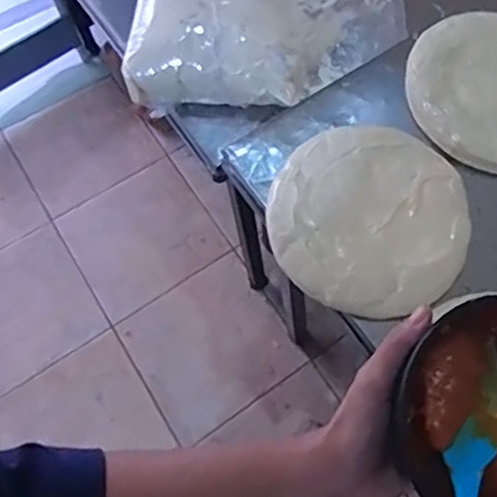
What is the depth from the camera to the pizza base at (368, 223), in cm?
63.0
